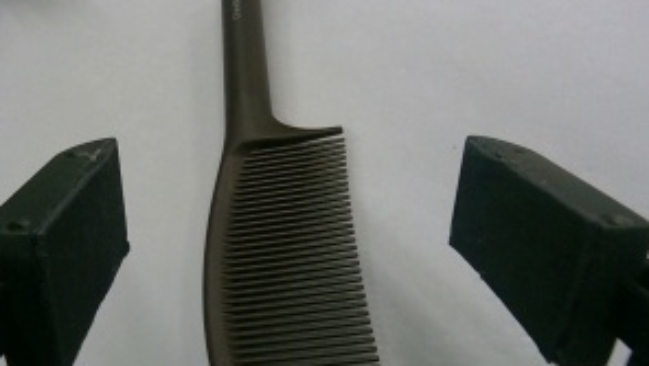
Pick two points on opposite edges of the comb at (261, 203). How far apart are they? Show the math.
Real size ≈ 4.7 cm
Edge pixels: (211, 213), (347, 188)
Apparent size = √((347 - 211)² + (213 - 188)²) = 138 px
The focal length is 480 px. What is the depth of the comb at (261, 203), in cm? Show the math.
Distance from the camera = focal length · real size / apparent size = 480 · 4.7 / 138 = 16.3 cm
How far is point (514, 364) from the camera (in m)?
0.125
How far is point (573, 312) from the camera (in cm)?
7.4
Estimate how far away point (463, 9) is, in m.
0.199
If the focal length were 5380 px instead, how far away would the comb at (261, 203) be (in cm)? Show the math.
Distance from the camera = focal length · real size / apparent size = 5380 · 4.7 / 138 = 183.2 cm
